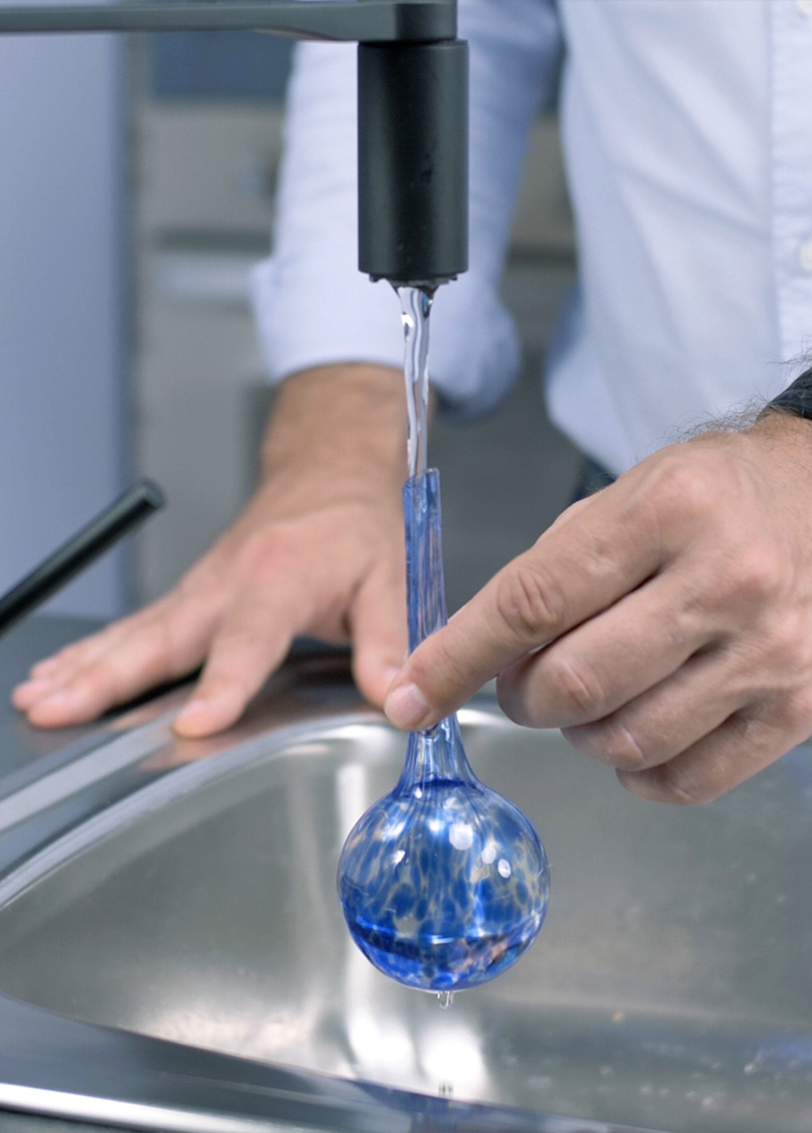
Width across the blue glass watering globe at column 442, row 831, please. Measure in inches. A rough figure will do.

about 3 in

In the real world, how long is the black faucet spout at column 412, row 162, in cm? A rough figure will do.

about 8 cm

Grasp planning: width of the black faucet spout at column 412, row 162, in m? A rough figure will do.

about 0.04 m

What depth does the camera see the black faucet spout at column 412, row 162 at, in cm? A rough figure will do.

about 69 cm

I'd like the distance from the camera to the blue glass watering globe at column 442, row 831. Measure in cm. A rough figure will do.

about 75 cm

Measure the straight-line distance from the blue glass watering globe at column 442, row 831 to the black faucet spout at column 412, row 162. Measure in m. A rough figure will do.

about 0.25 m

